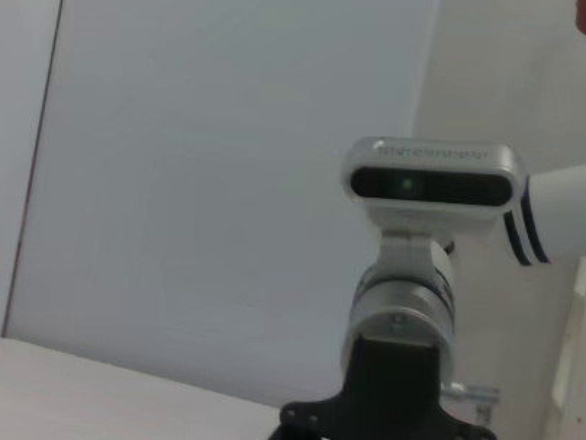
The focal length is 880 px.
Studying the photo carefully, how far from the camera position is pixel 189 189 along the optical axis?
93.7 cm

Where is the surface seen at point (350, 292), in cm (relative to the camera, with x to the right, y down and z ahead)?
(6.0, 7.7, 94.3)

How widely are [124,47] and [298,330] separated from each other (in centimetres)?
35.4

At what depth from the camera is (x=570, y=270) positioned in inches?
77.17

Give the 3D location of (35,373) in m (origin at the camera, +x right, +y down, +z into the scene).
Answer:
(-0.250, 0.149, 0.859)

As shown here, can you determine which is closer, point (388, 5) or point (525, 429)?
point (388, 5)

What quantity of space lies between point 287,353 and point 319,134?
0.235 metres

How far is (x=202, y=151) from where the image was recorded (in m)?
0.934

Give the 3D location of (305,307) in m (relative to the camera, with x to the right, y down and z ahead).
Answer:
(0.013, 0.092, 0.943)

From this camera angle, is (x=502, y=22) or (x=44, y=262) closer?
(x=44, y=262)

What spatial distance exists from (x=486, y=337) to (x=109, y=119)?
127.2 cm

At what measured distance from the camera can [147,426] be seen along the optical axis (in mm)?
790

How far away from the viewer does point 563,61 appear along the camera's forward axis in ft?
6.245

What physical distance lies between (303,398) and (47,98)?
42.3cm

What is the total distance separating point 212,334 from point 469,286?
44.46 inches

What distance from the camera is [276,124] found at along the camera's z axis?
929 mm

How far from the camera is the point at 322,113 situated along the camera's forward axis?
0.927 meters

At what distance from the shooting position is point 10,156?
885 millimetres

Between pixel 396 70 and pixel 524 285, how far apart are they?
1.159m

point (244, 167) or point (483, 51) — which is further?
point (483, 51)

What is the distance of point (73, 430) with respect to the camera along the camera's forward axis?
2.437 feet
